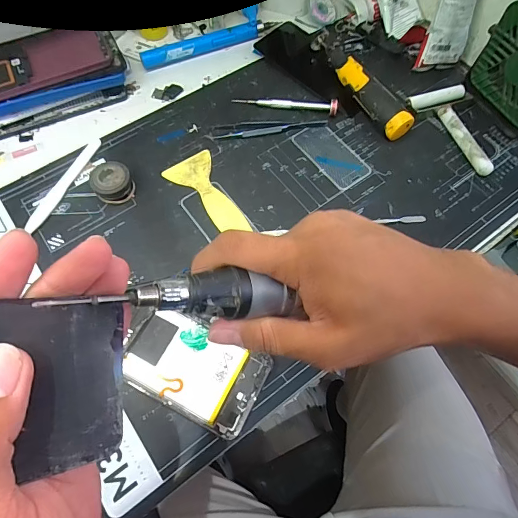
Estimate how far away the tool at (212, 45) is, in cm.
47.6
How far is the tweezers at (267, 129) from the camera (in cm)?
42.7
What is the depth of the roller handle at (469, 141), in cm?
41.4
